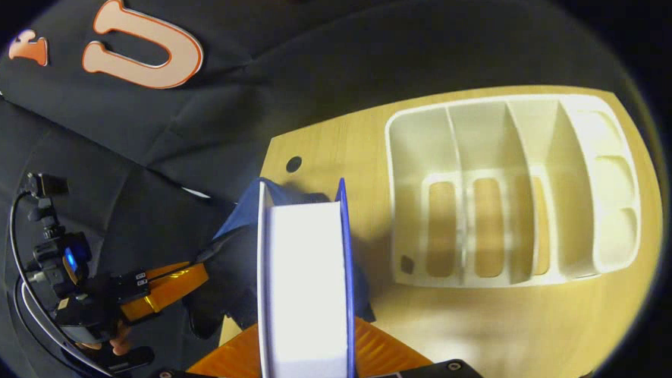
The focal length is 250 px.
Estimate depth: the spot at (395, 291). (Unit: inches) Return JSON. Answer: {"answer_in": 16.2}
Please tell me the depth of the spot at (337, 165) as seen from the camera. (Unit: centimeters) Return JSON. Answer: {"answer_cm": 60.3}
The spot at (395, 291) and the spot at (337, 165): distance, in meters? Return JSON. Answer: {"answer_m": 0.348}
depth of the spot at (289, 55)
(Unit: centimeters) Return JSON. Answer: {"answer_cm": 39.2}
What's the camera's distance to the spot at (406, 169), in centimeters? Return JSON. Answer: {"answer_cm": 39.1}
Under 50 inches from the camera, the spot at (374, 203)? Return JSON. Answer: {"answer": true}
